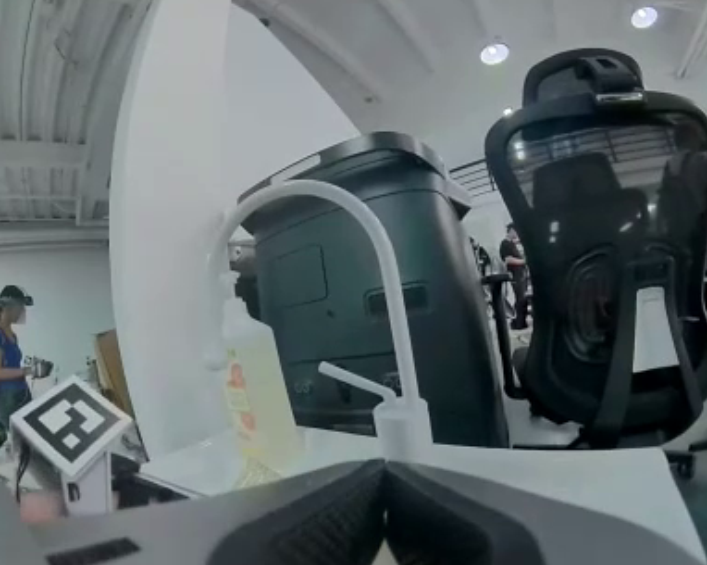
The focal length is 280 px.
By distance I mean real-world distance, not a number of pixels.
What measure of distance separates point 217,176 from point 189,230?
0.538ft

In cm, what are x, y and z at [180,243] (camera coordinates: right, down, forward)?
(-37.1, -9.1, 57.2)

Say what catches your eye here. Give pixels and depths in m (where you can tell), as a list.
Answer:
- tap [385,247]: 0.254 m
- black mesh office chairs [620,256]

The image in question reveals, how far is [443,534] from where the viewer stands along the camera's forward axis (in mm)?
58

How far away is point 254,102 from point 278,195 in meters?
2.142

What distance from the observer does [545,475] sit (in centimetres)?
19.9

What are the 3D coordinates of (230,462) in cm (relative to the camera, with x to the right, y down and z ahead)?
(-21.5, 28.9, 39.7)

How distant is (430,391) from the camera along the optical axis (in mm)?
494

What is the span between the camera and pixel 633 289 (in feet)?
1.211

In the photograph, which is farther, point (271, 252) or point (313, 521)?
point (271, 252)

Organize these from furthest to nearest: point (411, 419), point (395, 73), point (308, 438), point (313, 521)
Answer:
1. point (395, 73)
2. point (308, 438)
3. point (411, 419)
4. point (313, 521)

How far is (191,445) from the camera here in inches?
18.52

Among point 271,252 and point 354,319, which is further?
point 271,252

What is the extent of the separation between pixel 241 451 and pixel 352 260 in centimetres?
40.2

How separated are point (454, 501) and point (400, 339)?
18.7 cm

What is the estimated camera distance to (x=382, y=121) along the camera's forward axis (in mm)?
5139

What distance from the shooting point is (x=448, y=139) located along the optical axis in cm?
488.9

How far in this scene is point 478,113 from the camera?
454.3 centimetres
